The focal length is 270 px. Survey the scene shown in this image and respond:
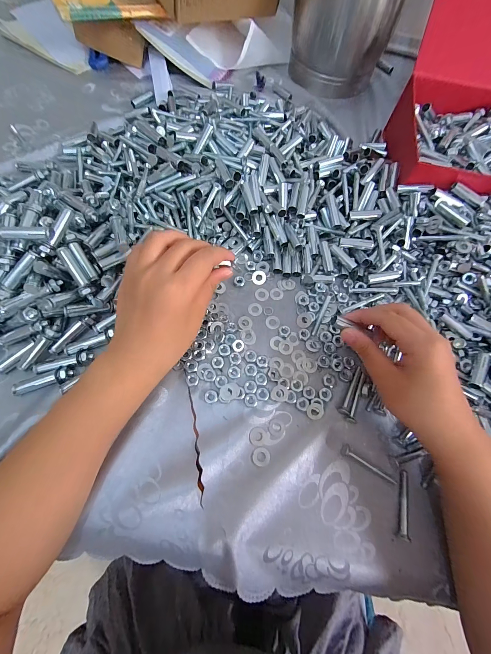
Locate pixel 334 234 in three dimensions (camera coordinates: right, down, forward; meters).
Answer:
(0.115, -0.119, 0.352)

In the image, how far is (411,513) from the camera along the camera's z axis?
0.253 m

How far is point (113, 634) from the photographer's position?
0.327m

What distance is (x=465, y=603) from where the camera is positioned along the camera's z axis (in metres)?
0.216

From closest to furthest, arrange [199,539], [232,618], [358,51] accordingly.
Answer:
1. [199,539]
2. [232,618]
3. [358,51]

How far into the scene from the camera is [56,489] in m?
0.199

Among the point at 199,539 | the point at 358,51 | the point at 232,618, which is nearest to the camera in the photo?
the point at 199,539

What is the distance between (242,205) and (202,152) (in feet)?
0.294

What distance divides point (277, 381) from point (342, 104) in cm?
49.6

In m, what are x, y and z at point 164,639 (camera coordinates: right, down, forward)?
(-0.091, 0.351, 0.306)

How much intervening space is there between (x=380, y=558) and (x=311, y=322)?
0.222 meters

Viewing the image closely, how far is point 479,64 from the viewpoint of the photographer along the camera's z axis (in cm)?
37.3

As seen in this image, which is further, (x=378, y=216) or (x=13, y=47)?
(x=13, y=47)

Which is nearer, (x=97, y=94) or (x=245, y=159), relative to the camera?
(x=245, y=159)

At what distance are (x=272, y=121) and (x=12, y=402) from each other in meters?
0.455

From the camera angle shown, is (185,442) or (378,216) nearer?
(185,442)

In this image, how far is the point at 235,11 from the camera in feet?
1.354

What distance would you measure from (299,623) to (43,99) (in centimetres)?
80.5

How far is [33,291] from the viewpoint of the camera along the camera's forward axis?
0.875 feet

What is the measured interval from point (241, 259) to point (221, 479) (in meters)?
0.244

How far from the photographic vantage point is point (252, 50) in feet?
1.465

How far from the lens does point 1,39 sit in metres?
0.473

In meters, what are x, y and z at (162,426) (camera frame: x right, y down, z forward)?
(-0.080, 0.097, 0.265)
